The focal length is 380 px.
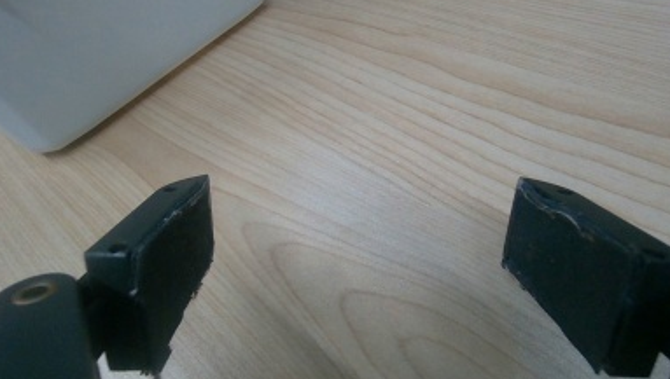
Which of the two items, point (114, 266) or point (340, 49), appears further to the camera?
point (340, 49)

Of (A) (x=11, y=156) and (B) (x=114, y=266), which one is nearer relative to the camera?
(B) (x=114, y=266)

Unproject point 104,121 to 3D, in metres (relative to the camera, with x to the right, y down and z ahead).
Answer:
(-0.116, -0.034, 0.185)

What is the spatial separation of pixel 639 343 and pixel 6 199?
218mm

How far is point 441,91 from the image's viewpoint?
169 mm

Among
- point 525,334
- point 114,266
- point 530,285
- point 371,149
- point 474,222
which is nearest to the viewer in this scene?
point 114,266

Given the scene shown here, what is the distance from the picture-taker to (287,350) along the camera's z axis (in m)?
0.112

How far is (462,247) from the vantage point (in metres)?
0.125

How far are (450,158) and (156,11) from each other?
0.486ft

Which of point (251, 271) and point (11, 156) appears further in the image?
point (11, 156)

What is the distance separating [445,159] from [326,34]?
10.6 cm

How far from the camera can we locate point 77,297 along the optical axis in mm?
59

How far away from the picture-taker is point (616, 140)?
0.143 metres

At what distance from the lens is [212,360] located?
11.2 centimetres

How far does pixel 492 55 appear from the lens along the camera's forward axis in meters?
0.180

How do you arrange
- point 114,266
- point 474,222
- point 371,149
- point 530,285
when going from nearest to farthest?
point 114,266 → point 530,285 → point 474,222 → point 371,149

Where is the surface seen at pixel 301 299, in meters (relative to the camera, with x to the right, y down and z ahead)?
(-0.011, 0.035, 0.120)

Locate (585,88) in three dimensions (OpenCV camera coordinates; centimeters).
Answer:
(10.4, -4.2, 16.0)

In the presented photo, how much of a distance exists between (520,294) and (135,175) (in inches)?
6.00

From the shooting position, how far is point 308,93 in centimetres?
17.8

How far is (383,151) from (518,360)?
0.274 ft

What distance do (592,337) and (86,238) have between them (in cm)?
16.1

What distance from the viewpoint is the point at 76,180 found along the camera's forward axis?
0.163 metres
